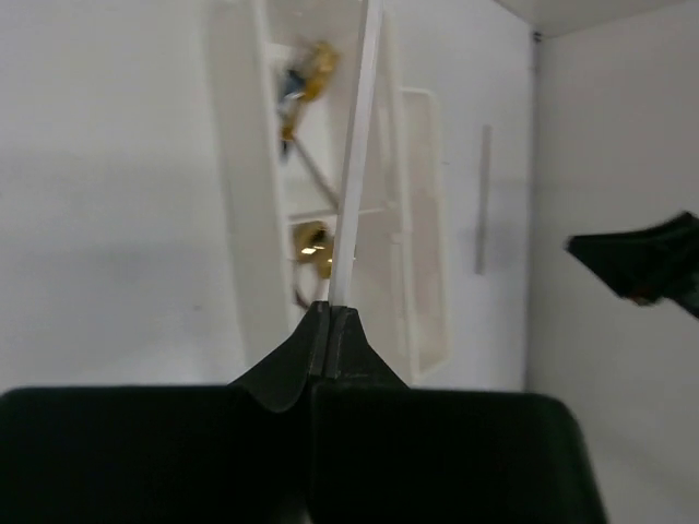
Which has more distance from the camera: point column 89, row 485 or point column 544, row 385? point column 544, row 385
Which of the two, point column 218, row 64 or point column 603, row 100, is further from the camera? point column 603, row 100
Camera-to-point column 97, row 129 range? ~29.6 centimeters
